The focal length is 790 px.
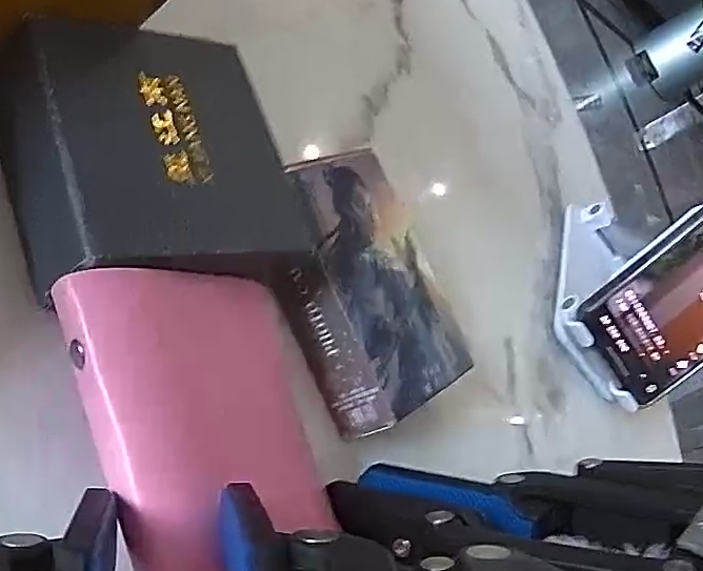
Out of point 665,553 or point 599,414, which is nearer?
point 665,553

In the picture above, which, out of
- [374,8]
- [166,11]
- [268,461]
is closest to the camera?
[268,461]

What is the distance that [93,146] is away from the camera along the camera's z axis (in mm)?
178

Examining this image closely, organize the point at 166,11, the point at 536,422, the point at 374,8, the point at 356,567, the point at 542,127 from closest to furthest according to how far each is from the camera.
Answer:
the point at 356,567
the point at 166,11
the point at 536,422
the point at 374,8
the point at 542,127

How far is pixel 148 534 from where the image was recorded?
14.8cm

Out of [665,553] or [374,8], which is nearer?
[665,553]

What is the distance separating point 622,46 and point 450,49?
2423 millimetres

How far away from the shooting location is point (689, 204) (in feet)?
7.884

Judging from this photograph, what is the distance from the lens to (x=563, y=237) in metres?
0.430

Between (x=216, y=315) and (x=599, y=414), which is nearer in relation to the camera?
(x=216, y=315)

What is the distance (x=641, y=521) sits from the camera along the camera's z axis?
0.197 meters

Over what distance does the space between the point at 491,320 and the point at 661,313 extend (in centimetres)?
9.3

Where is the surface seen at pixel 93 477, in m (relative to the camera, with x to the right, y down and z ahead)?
(-0.063, 0.048, 0.182)

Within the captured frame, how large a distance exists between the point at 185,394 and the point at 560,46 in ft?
6.664

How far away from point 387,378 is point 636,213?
183.2 centimetres

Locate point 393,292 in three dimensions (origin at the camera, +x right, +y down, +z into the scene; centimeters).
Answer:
(1.4, 0.2, 25.9)

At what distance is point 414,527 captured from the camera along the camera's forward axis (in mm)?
182

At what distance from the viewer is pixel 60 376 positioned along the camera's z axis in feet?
0.611

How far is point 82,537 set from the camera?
0.361 ft

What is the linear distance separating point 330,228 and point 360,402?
55 mm

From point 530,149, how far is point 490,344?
0.541 ft

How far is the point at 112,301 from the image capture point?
16.9 cm

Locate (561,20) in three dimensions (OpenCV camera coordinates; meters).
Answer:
(0.626, -0.746, 2.111)
